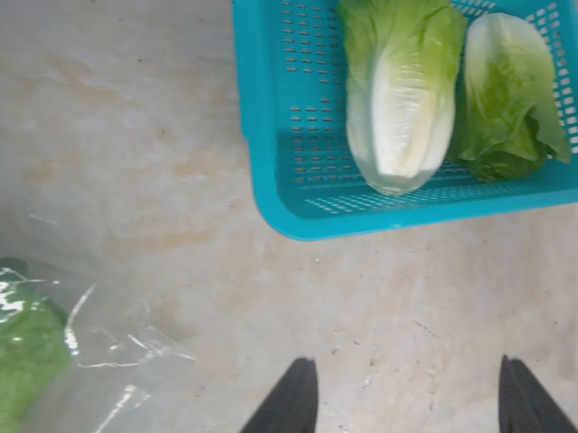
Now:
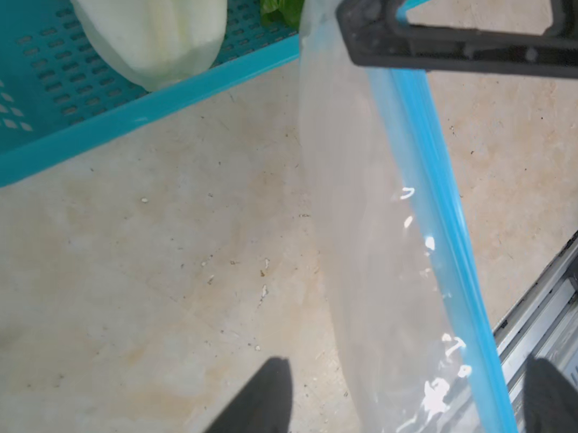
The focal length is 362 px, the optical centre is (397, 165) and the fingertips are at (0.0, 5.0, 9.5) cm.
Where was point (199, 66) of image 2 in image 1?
[415, 185]
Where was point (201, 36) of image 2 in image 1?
[426, 165]
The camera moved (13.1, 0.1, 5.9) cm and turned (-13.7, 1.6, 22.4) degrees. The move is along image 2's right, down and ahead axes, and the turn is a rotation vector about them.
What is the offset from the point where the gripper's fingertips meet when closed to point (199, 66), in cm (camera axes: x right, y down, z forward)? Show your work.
In image 1: (415, 185)
Lens distortion: small
With the camera's turn undone = (415, 185) rotated by (13.7, -1.6, -22.4) degrees = (395, 93)
Disparity in x = 395 − 199 = 196 px
Pixels from centre = 395 − 397 = -2 px
Depth = (focal length × move right − pixels from centre × move ahead) ÷ disparity = (362 × 13.1 − (-2) × 5.9) ÷ 196 = (4742.2 − (-11.8)) ÷ 196 = 4754 ÷ 196 = 24.3 cm
Right of the camera ≈ -13.4 cm
Down from the camera ≈ -6.2 cm
From the fingertips = (right, down, depth) − fingertips = (-13.4, -6.2, 24.3) − (0.0, 5.0, 9.5) = (-13.4, -11.2, 14.8) cm
If I closed now, would that point be between the fingertips? no
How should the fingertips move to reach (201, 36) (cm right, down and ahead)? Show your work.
In image 1: (426, 165)
Lens distortion: small
With the camera's turn undone = (426, 165) rotated by (13.7, -1.6, -22.4) degrees = (397, 69)
Disparity in x = 397 − 201 = 196 px
Pixels from centre = 397 − 397 = 0 px
Depth = (focal length × move right − pixels from centre × move ahead) ÷ disparity = (362 × 13.1 − 0 × 5.9) ÷ 196 = (4742.2 − 0) ÷ 196 = 4742.2 ÷ 196 = 24.2 cm
Right of the camera ≈ -13.2 cm
Down from the camera ≈ -8.2 cm
From the fingertips = (right, down, depth) − fingertips = (-13.2, -8.2, 24.2) − (0.0, 5.0, 9.5) = (-13.2, -13.2, 14.7) cm
If I closed now, would that point be between the fingertips? no
